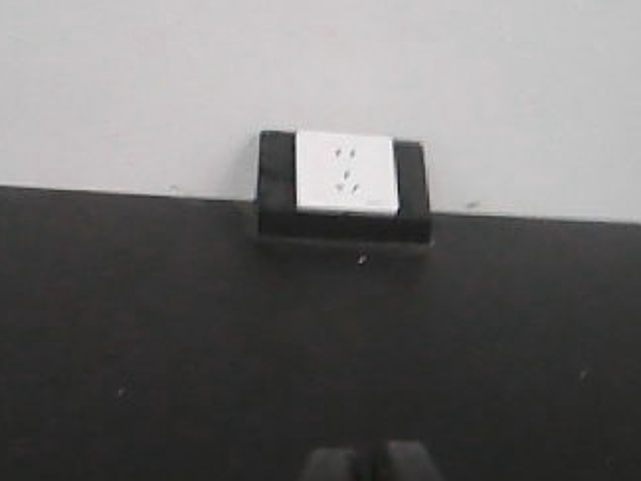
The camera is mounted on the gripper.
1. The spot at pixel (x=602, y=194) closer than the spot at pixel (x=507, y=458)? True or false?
False.
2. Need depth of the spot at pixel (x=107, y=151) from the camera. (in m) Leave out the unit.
0.865
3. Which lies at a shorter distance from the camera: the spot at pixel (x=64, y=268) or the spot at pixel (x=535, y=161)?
spot at pixel (x=64, y=268)
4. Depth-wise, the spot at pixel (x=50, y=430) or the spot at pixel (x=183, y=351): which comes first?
spot at pixel (x=50, y=430)
